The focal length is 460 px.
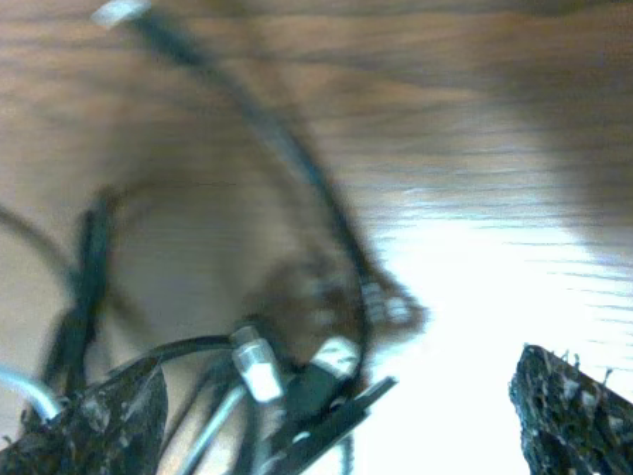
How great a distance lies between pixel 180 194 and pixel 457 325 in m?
0.118

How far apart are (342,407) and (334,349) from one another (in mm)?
21

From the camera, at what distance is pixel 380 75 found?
13.9cm

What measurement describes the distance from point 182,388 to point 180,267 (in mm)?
57

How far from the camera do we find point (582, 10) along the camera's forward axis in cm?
11.2

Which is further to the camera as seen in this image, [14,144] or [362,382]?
[14,144]

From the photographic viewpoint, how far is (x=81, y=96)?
0.664 ft

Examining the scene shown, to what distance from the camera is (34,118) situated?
8.67 inches

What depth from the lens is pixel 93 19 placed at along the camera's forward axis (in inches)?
7.46

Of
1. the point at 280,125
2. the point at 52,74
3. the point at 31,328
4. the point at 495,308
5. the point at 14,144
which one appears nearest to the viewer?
the point at 495,308

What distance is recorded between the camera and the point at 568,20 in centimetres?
11.4

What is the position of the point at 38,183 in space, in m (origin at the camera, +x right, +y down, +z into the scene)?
(-0.137, -0.027, 0.229)

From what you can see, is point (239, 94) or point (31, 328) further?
point (31, 328)

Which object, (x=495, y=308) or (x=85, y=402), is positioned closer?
(x=85, y=402)

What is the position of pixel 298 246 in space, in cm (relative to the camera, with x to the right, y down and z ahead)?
(-0.6, 0.3, 16.6)

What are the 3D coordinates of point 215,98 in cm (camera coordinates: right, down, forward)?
(-3.7, -5.1, 16.9)

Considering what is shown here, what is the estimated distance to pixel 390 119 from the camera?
14.1 cm

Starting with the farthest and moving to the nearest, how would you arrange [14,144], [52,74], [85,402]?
[14,144] > [52,74] > [85,402]

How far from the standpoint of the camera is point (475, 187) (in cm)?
13.3

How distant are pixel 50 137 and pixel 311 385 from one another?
0.556 ft

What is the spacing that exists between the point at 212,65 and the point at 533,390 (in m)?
0.146

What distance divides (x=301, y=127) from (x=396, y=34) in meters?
0.042

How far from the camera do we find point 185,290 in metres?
0.197
